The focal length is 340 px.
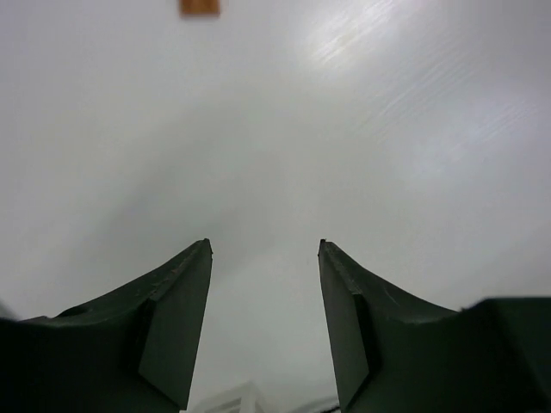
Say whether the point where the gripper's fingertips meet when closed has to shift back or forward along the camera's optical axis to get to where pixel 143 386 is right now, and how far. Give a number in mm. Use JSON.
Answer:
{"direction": "back", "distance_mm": 72}

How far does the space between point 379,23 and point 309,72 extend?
6.8 cm

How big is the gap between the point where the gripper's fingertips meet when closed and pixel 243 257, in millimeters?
204

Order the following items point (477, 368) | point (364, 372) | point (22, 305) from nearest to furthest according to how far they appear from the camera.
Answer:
1. point (477, 368)
2. point (364, 372)
3. point (22, 305)

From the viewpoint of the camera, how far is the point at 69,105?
0.966 feet

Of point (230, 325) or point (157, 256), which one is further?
point (230, 325)

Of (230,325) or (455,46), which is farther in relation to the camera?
(230,325)

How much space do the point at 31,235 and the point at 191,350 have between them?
1.012ft

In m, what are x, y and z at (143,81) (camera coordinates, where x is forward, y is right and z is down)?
(0.289, -0.117, -0.108)

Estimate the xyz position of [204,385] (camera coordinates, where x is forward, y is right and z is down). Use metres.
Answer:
(0.407, -0.090, 0.217)

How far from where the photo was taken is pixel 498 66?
0.288 m

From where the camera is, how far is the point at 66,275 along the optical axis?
35.3 cm

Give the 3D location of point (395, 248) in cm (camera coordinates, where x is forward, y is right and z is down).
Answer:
(34.7, 12.0, 4.3)

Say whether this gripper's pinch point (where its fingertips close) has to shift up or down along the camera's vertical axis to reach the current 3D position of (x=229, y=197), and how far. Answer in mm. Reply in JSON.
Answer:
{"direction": "up", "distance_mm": 28}

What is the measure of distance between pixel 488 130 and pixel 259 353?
33.3 centimetres

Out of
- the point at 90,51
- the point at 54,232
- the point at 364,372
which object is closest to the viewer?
the point at 364,372

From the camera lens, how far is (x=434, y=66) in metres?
0.288

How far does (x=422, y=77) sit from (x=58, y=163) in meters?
0.339

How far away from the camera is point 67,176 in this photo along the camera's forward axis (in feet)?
1.038

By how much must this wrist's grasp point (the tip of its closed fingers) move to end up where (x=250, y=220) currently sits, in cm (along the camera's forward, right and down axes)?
(18.5, -2.1, -0.5)

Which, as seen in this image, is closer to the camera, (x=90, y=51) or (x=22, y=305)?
(x=90, y=51)

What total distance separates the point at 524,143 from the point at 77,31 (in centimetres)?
40.5

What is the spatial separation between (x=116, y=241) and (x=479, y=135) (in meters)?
0.365

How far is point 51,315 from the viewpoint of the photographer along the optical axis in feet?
1.212

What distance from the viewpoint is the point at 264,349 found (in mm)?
389

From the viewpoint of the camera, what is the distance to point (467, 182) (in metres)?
0.323

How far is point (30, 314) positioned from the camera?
0.368 meters
